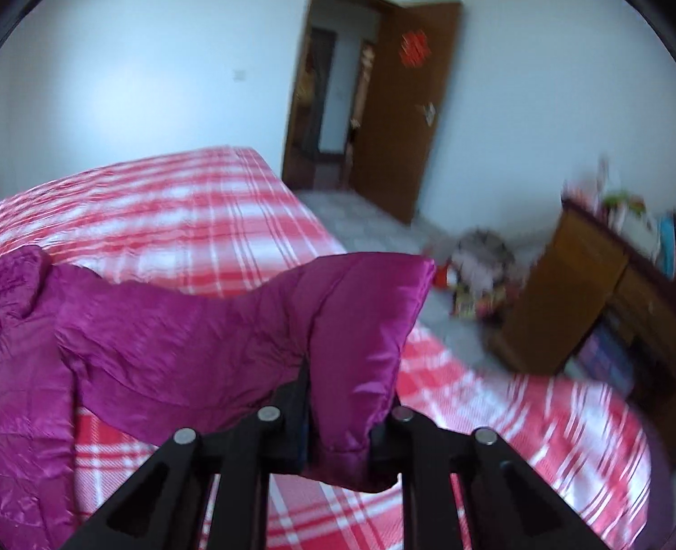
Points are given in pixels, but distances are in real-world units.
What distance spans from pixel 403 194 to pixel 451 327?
126.0 centimetres

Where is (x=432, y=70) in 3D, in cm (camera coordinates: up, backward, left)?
(150.8, -152.2, -68.9)

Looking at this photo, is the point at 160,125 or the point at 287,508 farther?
the point at 160,125

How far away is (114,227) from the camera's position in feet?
1.390

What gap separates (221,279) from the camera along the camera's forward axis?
348mm

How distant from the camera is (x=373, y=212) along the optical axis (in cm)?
239.7

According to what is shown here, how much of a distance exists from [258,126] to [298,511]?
231.9cm

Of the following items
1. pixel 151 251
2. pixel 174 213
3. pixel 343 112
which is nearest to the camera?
pixel 151 251

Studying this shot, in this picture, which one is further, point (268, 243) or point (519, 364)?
point (519, 364)

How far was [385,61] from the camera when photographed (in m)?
1.890

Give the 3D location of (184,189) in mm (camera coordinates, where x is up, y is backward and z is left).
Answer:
(229, -613, 396)

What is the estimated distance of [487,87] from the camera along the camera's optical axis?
1279mm

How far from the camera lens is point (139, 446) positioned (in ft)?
0.487

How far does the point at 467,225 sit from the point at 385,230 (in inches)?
25.37

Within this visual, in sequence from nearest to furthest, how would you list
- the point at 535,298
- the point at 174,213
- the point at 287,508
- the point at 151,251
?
the point at 287,508 < the point at 151,251 < the point at 174,213 < the point at 535,298

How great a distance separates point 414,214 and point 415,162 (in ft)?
1.362

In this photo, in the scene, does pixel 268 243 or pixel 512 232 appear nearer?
pixel 268 243

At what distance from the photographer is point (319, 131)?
11.950 feet

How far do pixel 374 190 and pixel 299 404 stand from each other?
252.7cm

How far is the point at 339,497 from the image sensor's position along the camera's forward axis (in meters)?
0.153

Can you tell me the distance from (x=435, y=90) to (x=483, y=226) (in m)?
1.036

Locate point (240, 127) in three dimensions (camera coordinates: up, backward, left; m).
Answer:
(1.169, -1.858, 0.754)

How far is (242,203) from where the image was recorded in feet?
1.856
